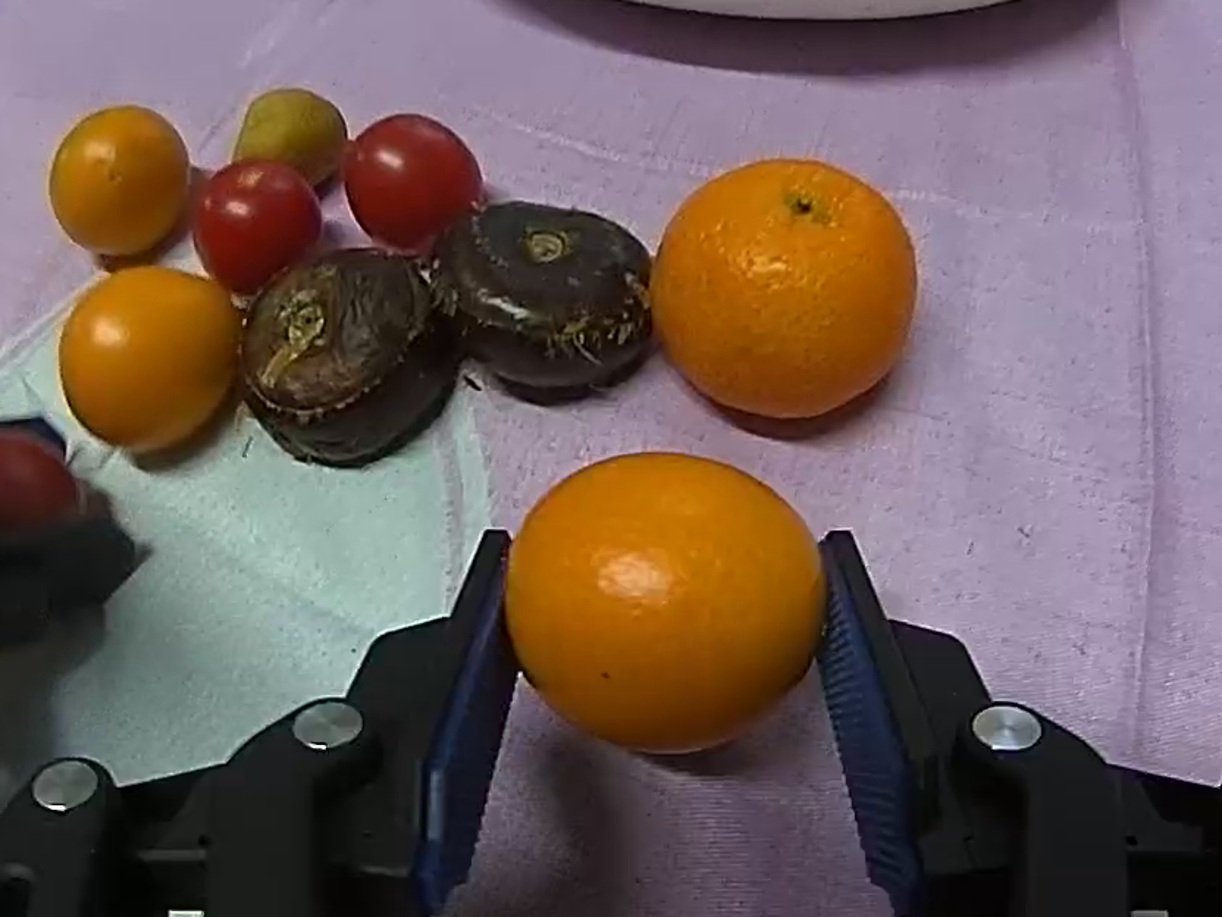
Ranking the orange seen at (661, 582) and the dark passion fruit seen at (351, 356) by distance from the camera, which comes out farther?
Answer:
dark passion fruit
